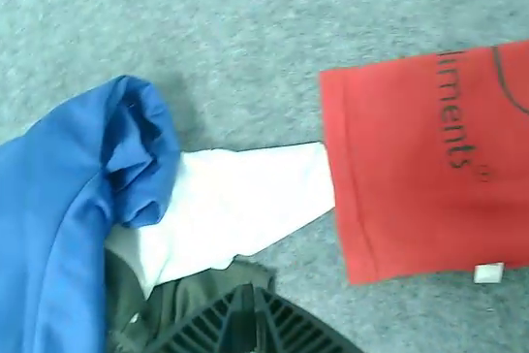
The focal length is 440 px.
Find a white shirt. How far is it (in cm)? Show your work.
Pixel: (243, 204)
Endpoints: (113, 251), (326, 154)
Size in pixels = √((326 - 113)² + (251 - 154)²) = 234 px
Actual size ≈ 15.3 cm
Distance = focal length · actual size / size in pixels = 440 · 15.3 / 234 = 28.8 cm
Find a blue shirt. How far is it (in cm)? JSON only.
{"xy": [49, 241], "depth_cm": 23.6}
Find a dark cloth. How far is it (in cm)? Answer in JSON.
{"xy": [179, 291], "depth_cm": 28.8}
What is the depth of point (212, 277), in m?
0.295
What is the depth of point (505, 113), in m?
0.285
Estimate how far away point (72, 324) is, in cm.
23.3
